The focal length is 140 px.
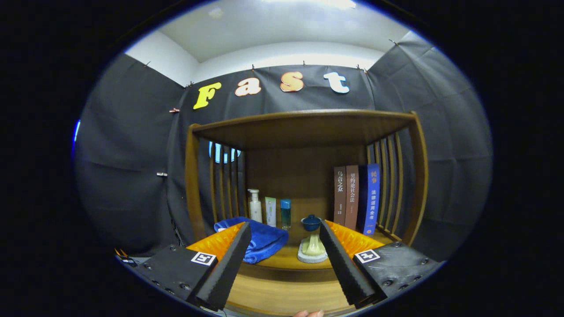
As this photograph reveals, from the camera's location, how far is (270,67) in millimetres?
1076

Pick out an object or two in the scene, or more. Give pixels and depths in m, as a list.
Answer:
- wooden countertop [282,260]: 0.279 m
- white pump bottle [254,206]: 0.499 m
- folded blue towel [264,240]: 0.310 m
- blue bottle [285,213]: 0.489 m
- wooden cabinet [304,127]: 0.329 m
- pale stand [312,240]: 0.307 m

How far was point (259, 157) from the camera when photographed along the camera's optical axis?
0.616m

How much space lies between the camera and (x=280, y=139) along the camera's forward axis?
1.441ft

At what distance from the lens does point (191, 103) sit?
1.068m

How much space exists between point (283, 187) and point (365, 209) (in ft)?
1.102

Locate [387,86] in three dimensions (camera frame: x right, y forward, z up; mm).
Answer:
(808, 759, 713)

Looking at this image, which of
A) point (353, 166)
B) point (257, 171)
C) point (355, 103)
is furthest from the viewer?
point (355, 103)

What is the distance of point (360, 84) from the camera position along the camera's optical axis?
3.106ft

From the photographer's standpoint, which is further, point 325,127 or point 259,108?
point 259,108

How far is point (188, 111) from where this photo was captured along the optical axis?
1053 mm

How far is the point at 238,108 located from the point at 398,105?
119.9 cm

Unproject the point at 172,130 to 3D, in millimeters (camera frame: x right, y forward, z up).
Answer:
(-1062, 1014, 362)

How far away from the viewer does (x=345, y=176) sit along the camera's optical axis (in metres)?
0.400

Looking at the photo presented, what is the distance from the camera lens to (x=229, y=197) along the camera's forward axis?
1.523 feet

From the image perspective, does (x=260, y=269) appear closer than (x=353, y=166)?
Yes

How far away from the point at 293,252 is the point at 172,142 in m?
1.352

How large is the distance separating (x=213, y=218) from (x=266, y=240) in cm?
86.1
